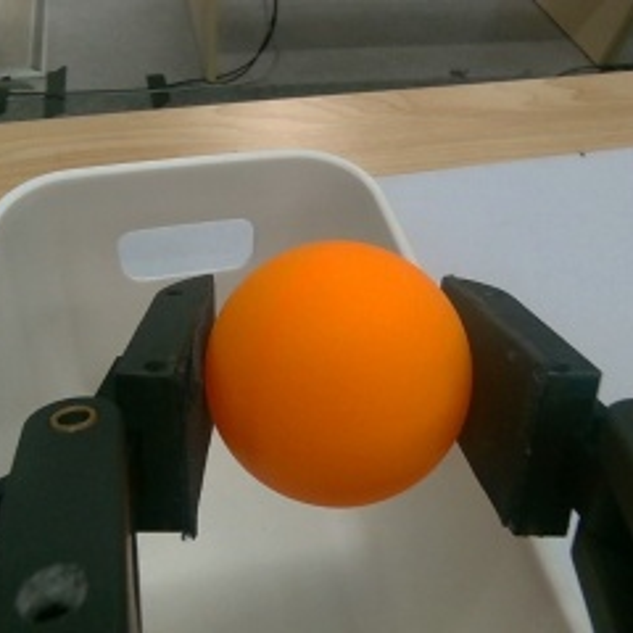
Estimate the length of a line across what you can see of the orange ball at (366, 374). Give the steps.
Physical span ≈ 4.0 cm
Edge pixels: (207, 374), (470, 374)
Span in pixels = 470 - 207 = 263 px
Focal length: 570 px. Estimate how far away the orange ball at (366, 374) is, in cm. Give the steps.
Distance from the camera = focal length · physical span / span in pixels = 570 · 4.0 / 263 = 8.7 cm
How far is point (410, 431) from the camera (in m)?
0.081
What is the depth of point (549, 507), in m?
0.078
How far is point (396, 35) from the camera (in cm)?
169.0
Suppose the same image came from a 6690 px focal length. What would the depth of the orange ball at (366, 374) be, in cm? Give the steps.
Distance from the camera = focal length · physical span / span in pixels = 6690 · 4.0 / 263 = 101.7 cm
